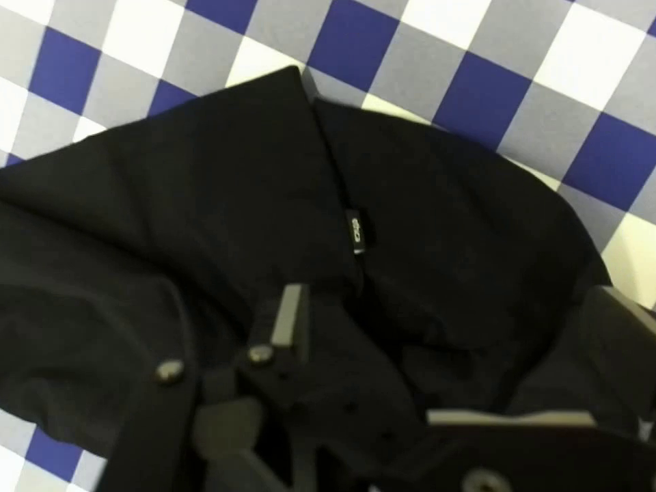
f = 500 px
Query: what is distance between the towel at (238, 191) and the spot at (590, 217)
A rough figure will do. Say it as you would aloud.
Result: Two hundred eight millimetres
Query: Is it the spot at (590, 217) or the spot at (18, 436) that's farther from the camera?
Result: The spot at (18, 436)
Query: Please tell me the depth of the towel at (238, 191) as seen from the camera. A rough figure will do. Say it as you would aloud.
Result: Three hundred thirteen millimetres
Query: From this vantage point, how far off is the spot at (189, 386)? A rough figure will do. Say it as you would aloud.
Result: One hundred six millimetres
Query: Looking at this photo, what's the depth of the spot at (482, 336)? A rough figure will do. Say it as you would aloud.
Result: Two hundred ninety-eight millimetres
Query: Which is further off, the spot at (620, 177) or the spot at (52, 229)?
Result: The spot at (52, 229)
